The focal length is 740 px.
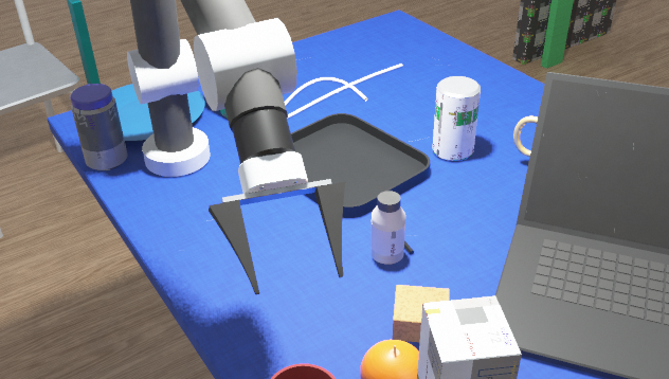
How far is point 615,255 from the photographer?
999mm

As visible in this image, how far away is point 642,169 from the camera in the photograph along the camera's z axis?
0.996 meters

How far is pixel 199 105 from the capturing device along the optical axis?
134.4cm

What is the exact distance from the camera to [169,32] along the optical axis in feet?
3.469

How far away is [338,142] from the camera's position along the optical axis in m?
1.254

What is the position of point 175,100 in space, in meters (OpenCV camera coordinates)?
(-0.245, -0.137, 1.132)

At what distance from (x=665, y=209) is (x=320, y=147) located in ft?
1.723

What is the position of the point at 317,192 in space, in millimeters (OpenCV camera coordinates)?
(-18, 3, 755)

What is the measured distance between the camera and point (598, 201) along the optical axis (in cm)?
101.8

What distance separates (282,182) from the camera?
734mm

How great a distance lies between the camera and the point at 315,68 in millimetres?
1482

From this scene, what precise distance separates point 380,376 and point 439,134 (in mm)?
506

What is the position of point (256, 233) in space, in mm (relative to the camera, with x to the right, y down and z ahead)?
(-112, 63, 1068)

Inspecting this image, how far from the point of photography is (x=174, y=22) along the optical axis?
3.468ft

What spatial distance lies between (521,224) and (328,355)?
1.151ft
